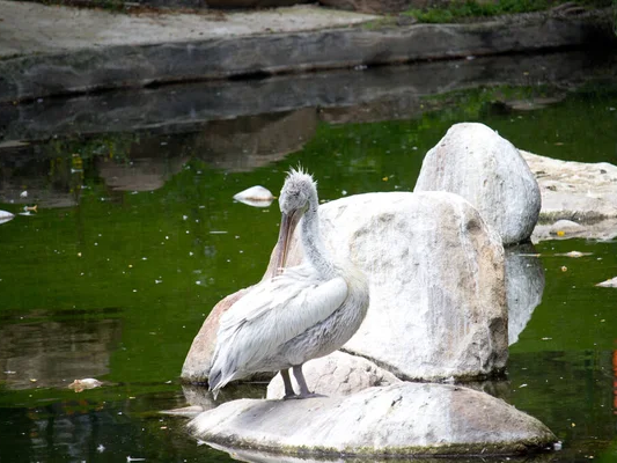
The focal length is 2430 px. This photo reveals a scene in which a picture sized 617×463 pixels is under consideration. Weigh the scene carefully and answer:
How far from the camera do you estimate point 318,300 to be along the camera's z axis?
10.7m

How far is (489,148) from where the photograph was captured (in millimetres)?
18290

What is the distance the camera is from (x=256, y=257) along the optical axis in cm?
1839

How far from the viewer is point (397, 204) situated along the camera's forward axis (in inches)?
525

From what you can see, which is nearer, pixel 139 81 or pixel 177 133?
pixel 177 133

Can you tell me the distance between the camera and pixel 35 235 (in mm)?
20621

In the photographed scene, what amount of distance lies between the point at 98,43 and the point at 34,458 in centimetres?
2622

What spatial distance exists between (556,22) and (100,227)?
24010 millimetres

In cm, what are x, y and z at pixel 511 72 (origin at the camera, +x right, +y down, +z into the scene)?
(333, -261, 3989)

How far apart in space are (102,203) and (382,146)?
17.6 feet

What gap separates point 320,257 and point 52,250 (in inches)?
350

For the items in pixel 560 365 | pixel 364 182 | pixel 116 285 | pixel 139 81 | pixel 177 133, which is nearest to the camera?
pixel 560 365

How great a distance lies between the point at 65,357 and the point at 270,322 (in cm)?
372

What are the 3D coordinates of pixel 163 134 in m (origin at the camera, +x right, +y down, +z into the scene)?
(-1.82, -1.21, 30.54)

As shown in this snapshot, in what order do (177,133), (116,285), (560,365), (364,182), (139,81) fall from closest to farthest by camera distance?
1. (560,365)
2. (116,285)
3. (364,182)
4. (177,133)
5. (139,81)

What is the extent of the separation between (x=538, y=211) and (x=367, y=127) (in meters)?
11.6

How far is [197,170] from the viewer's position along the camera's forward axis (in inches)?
1015

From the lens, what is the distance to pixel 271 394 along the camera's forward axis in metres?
12.2

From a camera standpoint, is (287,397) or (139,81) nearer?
(287,397)

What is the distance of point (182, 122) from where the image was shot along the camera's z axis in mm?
32446

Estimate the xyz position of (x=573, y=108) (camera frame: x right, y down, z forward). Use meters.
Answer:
(3.47, -1.61, 31.78)

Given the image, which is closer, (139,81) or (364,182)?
(364,182)

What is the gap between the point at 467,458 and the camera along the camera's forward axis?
10.2m
